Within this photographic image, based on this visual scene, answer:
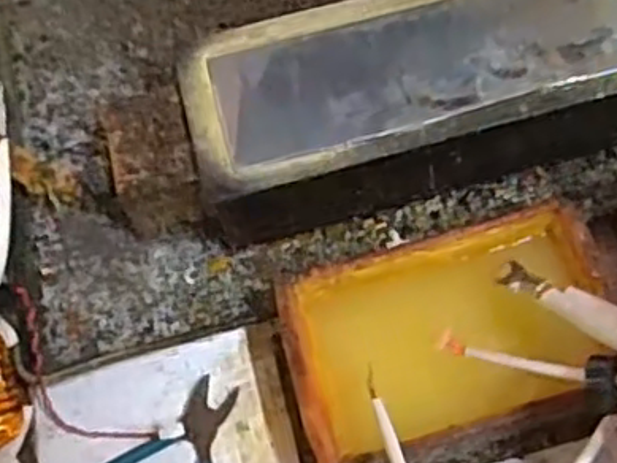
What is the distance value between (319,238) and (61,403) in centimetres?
20.6

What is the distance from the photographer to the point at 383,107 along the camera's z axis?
0.601 metres

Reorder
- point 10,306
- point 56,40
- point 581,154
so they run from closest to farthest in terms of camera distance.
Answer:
1. point 10,306
2. point 581,154
3. point 56,40

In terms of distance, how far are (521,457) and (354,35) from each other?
1.034 ft

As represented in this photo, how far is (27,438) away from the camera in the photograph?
2.001 feet

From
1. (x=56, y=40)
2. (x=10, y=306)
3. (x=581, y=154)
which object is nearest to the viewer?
(x=10, y=306)

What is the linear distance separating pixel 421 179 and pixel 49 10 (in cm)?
38.7

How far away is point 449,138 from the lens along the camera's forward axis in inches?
22.75

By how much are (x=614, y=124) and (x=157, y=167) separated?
327 millimetres

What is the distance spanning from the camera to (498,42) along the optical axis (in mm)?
616

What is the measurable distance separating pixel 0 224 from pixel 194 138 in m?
0.129

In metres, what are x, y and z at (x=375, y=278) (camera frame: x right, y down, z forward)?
(0.044, 0.030, 0.563)

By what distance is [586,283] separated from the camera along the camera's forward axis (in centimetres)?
54.5

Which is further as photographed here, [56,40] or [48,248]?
[56,40]

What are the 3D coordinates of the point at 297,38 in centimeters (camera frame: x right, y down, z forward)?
(-0.6, -13.9, 64.5)

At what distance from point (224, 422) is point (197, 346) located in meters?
0.059

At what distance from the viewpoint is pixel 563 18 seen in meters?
0.621

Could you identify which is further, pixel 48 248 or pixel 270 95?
pixel 48 248

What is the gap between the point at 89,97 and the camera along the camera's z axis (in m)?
0.751

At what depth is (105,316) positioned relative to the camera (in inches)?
25.47

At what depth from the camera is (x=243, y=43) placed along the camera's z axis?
2.108 ft

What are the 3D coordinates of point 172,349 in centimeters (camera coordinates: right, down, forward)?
(-9.0, 8.0, 62.8)
